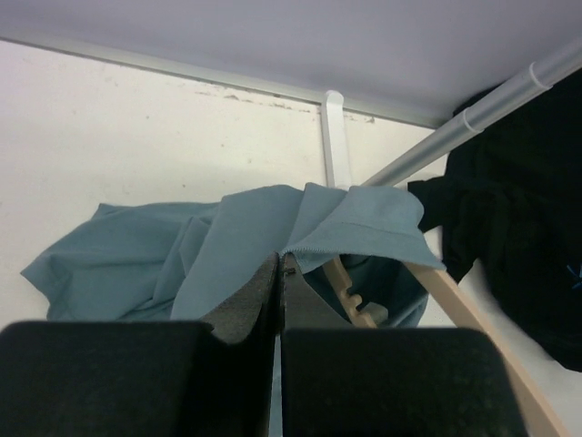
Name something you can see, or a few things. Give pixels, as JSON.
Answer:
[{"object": "t-shirt", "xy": [228, 240]}]

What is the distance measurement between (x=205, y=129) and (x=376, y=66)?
27.7 cm

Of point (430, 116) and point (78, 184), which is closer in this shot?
point (78, 184)

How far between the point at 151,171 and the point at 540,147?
58.1 centimetres

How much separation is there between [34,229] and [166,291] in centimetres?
17.3

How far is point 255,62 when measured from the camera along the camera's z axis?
53.6 centimetres

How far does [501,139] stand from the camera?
0.601 meters

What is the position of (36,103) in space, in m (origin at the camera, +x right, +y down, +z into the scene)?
(-0.330, -0.149, 0.445)

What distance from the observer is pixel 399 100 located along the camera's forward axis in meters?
0.614

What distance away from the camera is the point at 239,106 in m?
0.529

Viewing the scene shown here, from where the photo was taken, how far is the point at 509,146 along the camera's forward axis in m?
0.589

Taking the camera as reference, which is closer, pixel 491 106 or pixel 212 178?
pixel 491 106

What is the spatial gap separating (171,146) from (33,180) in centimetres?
16.6

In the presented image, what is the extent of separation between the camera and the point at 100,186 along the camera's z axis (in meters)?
0.440

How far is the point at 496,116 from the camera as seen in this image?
0.277 m

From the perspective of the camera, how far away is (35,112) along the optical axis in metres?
0.441

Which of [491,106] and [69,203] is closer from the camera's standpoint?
[491,106]

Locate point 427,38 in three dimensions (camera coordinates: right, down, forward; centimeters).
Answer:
(18.4, -25.5, 49.2)
